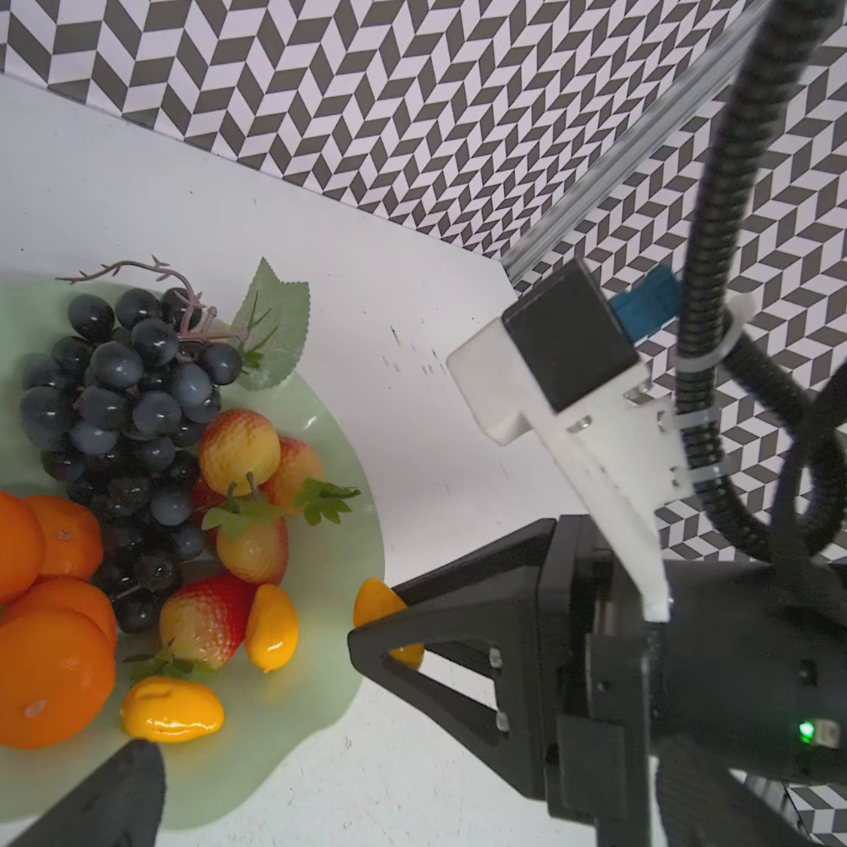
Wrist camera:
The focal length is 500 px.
[INFO] the strawberry at x=205, y=614 depth value (cm): 23.1
[INFO] the strawberry at x=205, y=614 real width (cm): 3.9
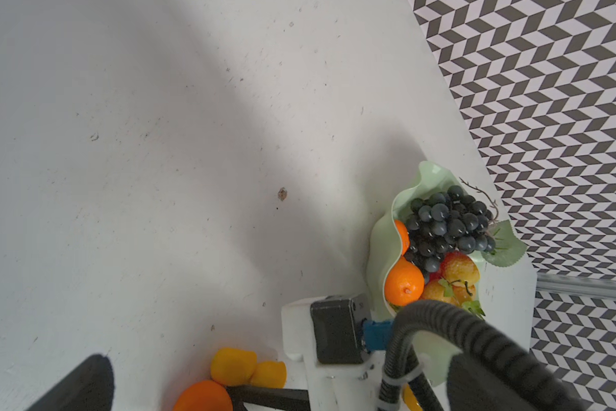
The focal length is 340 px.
[INFO] the orange fruit at x=403, y=281 depth value (cm): 33.4
[INFO] the orange fruit at x=403, y=281 real width (cm): 3.6
